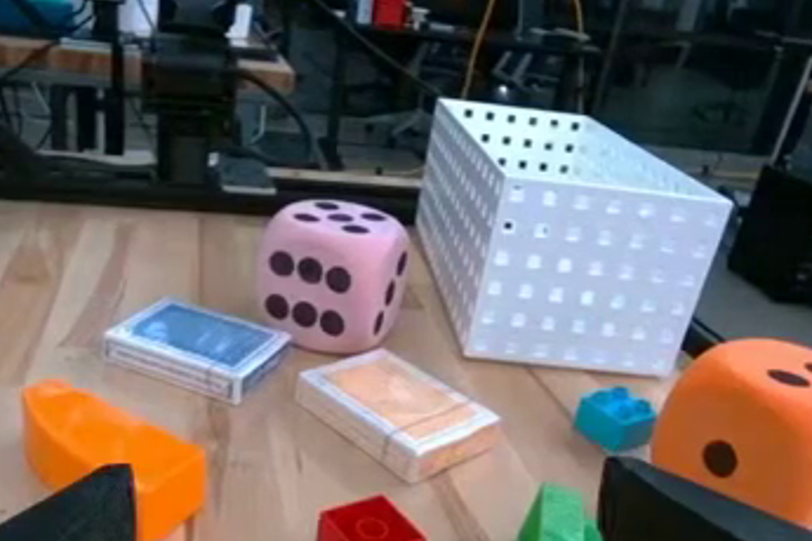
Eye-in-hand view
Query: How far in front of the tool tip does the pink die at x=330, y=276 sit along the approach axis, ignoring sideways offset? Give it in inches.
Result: 14.1in ahead.
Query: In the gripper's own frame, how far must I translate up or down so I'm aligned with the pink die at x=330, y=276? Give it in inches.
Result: You'd move 2.0in down.
